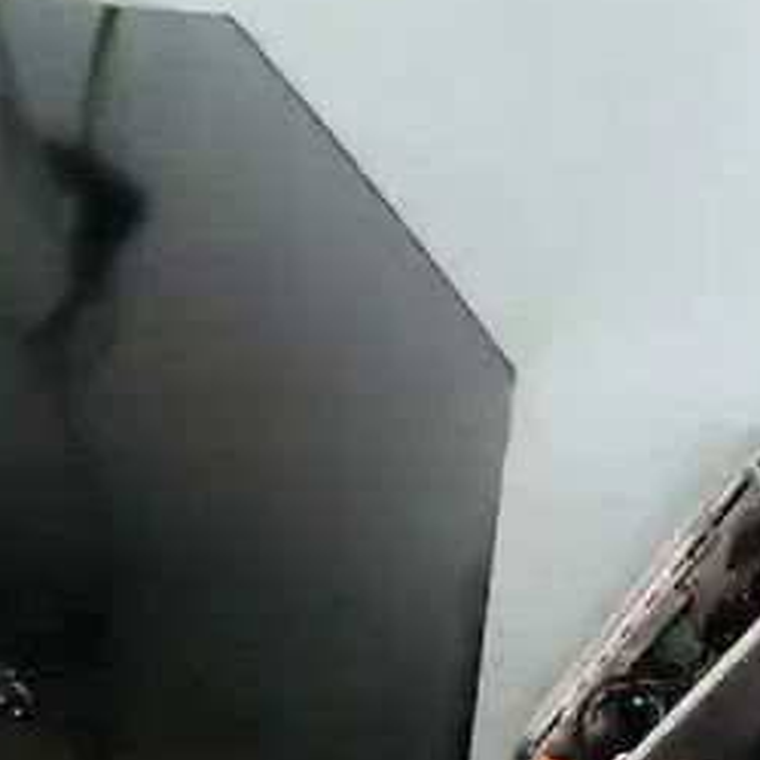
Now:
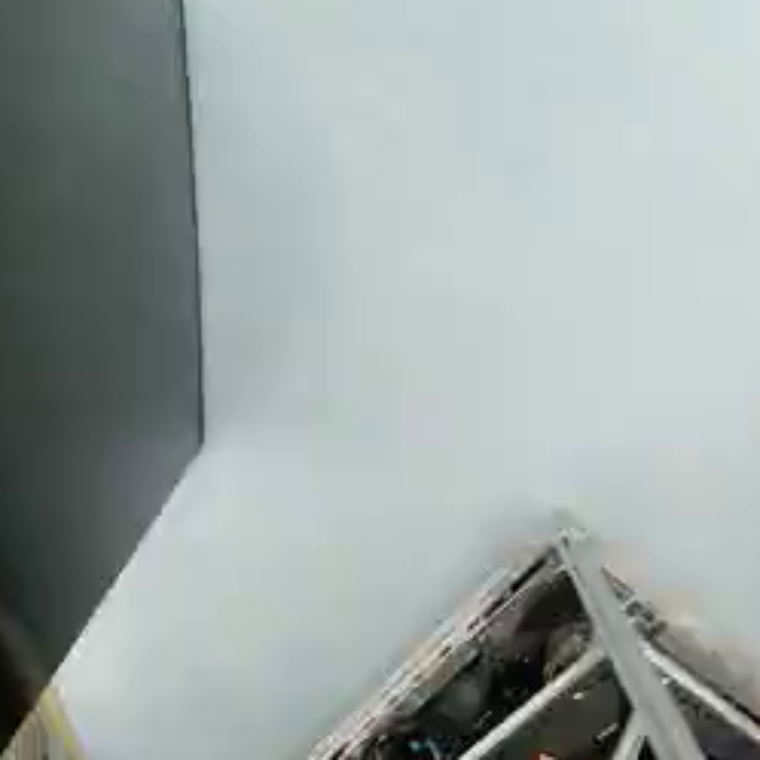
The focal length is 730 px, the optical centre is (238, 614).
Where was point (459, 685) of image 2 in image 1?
[678, 631]
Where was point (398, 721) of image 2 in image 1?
[612, 679]
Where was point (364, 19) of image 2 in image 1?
[420, 9]
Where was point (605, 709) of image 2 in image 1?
out of view
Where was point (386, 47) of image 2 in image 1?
[448, 26]
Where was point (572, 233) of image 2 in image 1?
[698, 134]
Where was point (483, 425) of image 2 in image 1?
[644, 358]
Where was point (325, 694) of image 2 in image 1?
[533, 661]
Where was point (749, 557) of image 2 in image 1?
out of view
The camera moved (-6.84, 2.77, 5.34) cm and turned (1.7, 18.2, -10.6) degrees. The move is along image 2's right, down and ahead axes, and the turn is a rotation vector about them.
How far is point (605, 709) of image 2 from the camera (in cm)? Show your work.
In image 1: out of view, so can't triangulate
Estimated depth ≈ 59.7 cm
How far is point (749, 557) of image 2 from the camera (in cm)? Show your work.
In image 1: out of view, so can't triangulate
Estimated depth ≈ 84.4 cm
